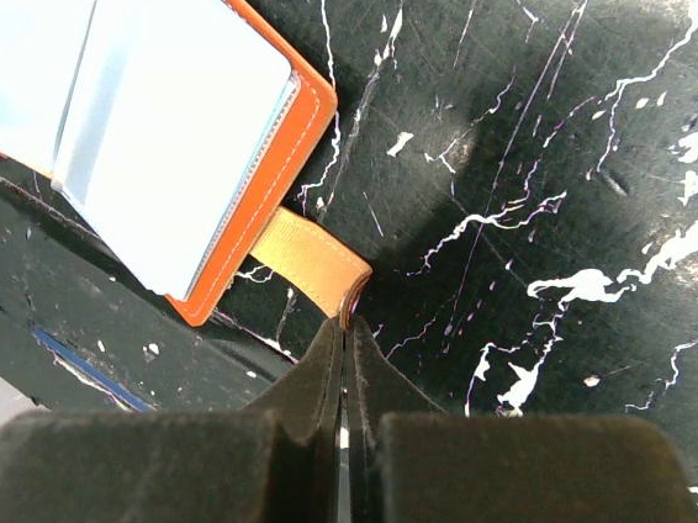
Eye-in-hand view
Query: The point at column 553, row 445 — depth (cm)? Number only.
Result: 3.2
Query: The point at column 281, row 116 — depth (cm)? Number only.
Result: 12.6
Query: Estimate depth: the point at column 56, row 170. I need it in cm. Number only.
Result: 17.5
Query: The point at column 54, row 428 further away than the point at column 493, row 57? (Y/N)
Result: N.
Query: Is distance camera to the point at column 445, row 25 smaller than 30 cm? (Y/N)
Result: Y.
Query: distance camera the point at column 411, row 258
I need it in cm. Number only.
Result: 14.5
